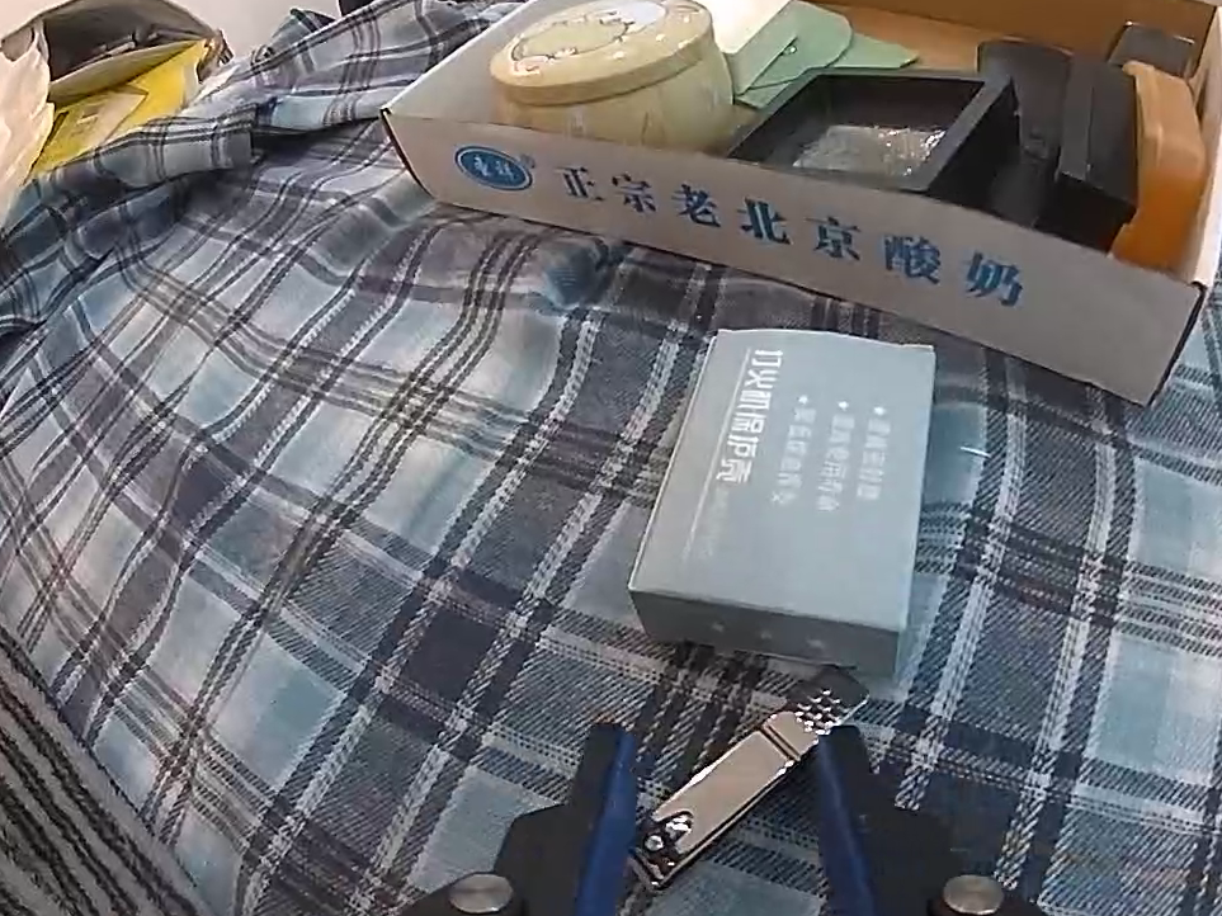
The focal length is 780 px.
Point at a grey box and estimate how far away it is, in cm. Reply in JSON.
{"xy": [783, 527], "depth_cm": 13.3}
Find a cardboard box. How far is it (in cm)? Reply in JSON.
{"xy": [1086, 315], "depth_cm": 14.7}
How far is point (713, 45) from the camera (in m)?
0.196
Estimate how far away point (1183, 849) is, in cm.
11.1
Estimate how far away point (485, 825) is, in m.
0.132
